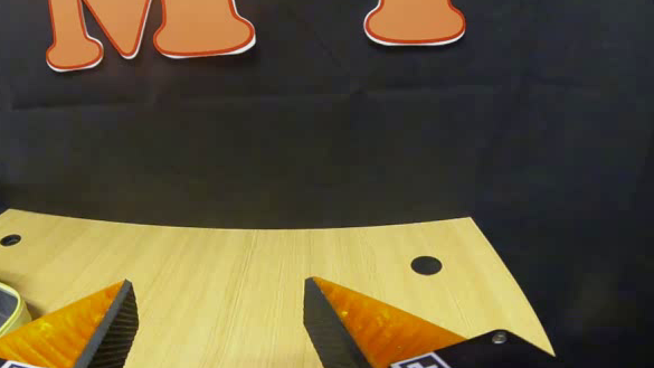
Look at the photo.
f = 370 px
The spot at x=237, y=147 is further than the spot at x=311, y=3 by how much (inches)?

About 4.7 inches.

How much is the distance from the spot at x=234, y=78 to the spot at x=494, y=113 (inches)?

About 16.1 inches.

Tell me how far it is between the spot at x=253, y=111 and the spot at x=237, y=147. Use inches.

About 2.8 inches.

